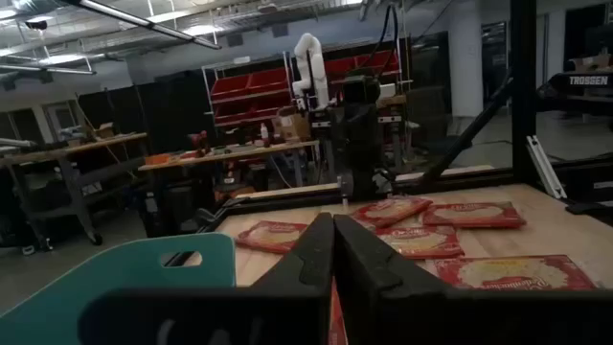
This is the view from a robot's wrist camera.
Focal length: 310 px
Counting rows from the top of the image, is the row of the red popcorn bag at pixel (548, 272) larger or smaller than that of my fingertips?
larger
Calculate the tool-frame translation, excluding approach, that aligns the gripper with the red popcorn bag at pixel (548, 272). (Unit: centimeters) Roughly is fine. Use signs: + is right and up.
(30, -20)
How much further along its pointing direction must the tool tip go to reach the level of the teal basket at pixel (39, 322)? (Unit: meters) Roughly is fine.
0.14
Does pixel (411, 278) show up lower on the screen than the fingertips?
yes
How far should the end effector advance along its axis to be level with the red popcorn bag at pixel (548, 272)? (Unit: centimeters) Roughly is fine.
24
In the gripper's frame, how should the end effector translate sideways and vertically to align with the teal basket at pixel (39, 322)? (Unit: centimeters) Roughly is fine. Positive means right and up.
(-28, -19)
